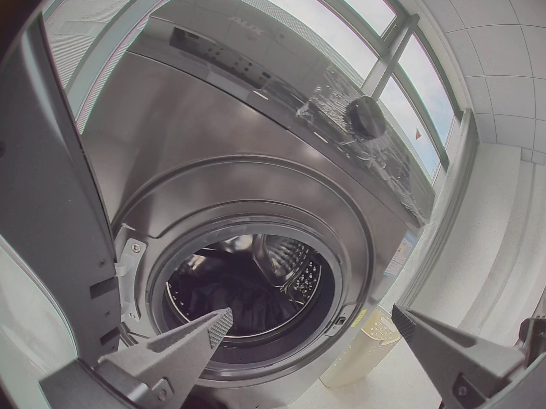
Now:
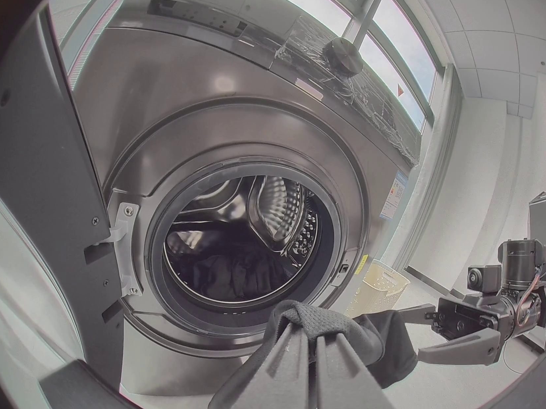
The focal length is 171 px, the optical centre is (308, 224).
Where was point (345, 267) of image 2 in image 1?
[342, 320]
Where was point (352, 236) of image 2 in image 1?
[353, 292]
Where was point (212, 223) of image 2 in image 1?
[217, 252]
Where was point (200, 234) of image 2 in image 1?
[203, 258]
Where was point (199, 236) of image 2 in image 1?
[202, 259]
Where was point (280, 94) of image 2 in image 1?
[297, 155]
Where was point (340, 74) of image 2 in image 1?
[361, 137]
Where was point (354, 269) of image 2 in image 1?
[351, 322]
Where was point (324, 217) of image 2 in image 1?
[327, 271]
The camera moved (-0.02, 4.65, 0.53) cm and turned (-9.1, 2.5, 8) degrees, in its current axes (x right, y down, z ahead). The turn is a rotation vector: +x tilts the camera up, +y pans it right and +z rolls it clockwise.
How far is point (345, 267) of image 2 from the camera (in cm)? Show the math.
Same point in image 1: (342, 320)
Lens distortion: too large to triangulate
Estimated depth ≈ 37.6 cm
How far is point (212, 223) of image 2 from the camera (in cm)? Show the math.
Same point in image 1: (217, 252)
Lens distortion: too large to triangulate
Estimated depth ≈ 45.1 cm
